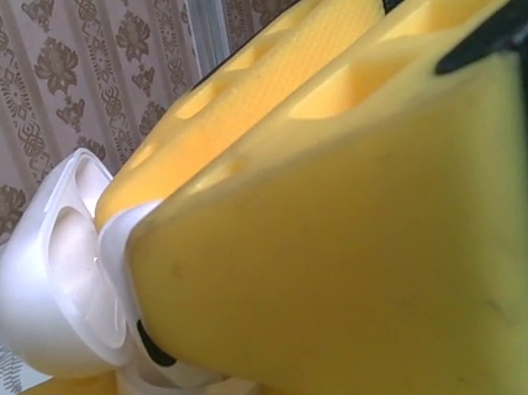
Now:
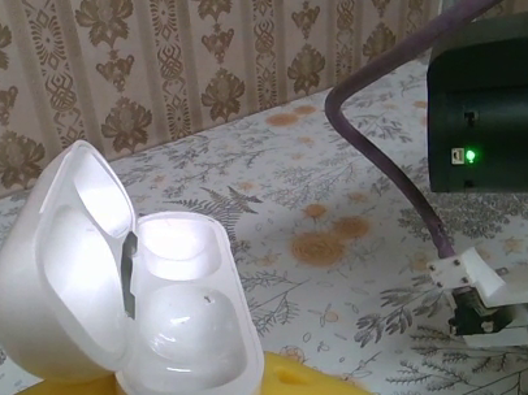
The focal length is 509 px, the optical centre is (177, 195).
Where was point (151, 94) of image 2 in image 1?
out of view
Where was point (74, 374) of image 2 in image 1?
on the gripper
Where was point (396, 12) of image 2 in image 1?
[161, 89]
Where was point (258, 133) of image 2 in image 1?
hidden
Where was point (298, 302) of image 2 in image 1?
out of view
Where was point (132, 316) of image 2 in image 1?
moved
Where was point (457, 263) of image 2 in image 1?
out of view
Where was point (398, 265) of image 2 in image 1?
hidden
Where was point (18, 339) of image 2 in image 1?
on the gripper
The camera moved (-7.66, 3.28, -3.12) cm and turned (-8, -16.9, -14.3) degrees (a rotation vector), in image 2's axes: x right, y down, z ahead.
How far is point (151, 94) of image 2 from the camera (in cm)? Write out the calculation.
In image 1: out of view, so can't triangulate
Depth ≈ 63.8 cm
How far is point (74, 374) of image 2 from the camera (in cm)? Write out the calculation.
In image 1: it moves with the camera, so can't triangulate
Depth ≈ 6.3 cm
